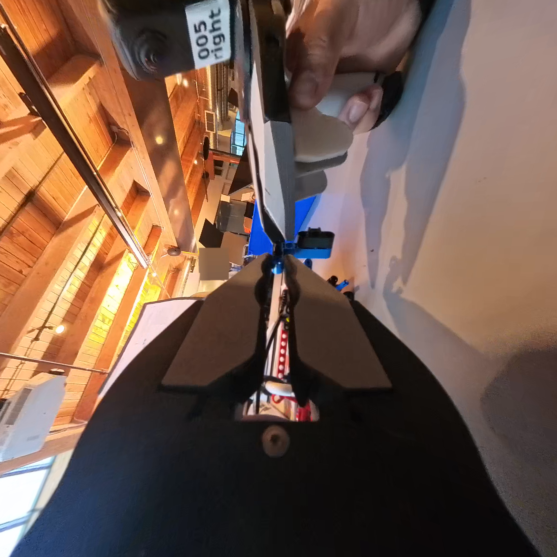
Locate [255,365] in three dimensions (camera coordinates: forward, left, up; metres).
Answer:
(0.071, 0.007, -0.026)

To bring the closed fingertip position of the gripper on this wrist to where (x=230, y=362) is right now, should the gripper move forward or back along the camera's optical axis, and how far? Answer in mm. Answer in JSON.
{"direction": "back", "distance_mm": 82}

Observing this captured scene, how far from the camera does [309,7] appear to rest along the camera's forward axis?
0.138 meters

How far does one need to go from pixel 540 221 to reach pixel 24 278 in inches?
170.57

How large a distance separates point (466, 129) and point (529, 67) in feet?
0.087

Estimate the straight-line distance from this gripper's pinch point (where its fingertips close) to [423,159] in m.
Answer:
0.108

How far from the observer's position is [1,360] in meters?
2.515

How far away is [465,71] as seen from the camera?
0.407ft

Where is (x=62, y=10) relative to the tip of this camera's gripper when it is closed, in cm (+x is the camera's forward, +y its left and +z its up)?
(268.7, 262.0, 324.7)

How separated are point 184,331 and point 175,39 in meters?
0.194

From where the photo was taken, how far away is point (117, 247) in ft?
15.360

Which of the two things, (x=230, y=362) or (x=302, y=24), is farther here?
(x=302, y=24)

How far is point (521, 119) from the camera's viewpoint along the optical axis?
9.2 cm

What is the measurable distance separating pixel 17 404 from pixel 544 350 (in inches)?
139.95

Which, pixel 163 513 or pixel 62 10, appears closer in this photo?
pixel 163 513

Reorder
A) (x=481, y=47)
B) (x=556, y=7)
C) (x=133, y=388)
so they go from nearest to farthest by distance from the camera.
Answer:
(x=133, y=388) < (x=556, y=7) < (x=481, y=47)

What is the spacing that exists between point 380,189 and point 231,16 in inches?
6.29

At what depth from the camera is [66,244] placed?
3.224 meters

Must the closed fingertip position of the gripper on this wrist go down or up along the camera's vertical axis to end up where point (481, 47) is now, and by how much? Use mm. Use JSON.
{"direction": "up", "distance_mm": 100}

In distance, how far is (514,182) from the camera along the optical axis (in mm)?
90

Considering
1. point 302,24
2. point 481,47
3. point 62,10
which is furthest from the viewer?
point 62,10

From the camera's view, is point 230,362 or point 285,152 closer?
point 230,362

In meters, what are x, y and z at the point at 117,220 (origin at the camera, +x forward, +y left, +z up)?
(3.930, 2.715, 0.978)

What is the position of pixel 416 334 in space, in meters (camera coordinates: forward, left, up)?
(0.127, -0.075, -0.031)

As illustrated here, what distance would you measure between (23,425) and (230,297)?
3539 mm

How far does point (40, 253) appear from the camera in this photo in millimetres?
3084

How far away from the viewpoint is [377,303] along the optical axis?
0.551 feet
